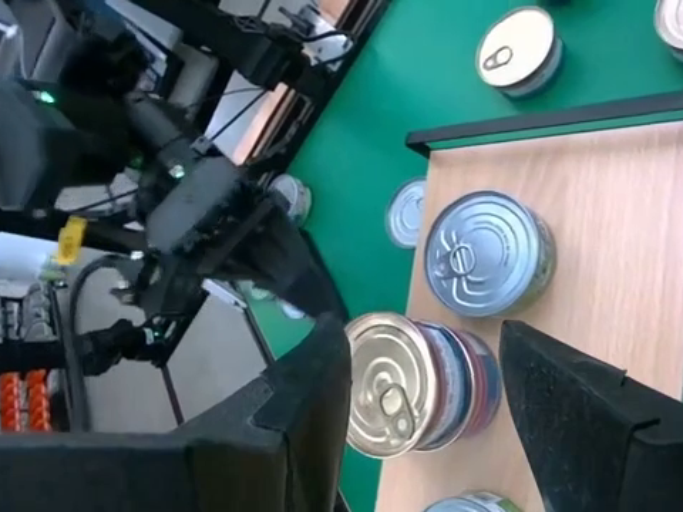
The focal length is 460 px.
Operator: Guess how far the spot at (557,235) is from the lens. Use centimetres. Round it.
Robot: 30 centimetres
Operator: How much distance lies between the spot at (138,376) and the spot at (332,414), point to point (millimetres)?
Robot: 3304 millimetres
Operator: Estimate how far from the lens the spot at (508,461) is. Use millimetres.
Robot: 291 millimetres
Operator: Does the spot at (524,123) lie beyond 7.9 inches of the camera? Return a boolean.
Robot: true
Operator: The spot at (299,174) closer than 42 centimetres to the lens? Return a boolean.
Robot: false
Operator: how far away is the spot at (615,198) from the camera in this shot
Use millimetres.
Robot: 277 millimetres
